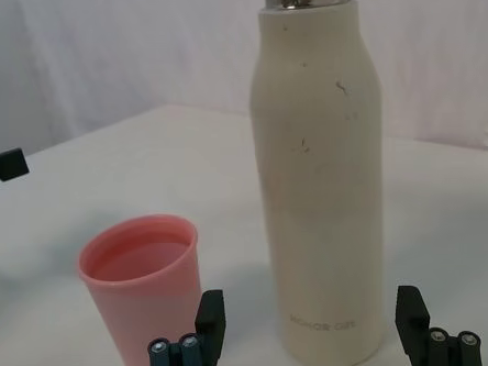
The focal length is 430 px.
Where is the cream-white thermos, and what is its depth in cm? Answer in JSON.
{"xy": [317, 167], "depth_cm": 20.2}
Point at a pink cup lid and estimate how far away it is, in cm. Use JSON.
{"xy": [144, 288], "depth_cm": 22.2}
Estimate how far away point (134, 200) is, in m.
0.486
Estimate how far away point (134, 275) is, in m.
0.277
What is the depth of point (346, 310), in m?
0.235
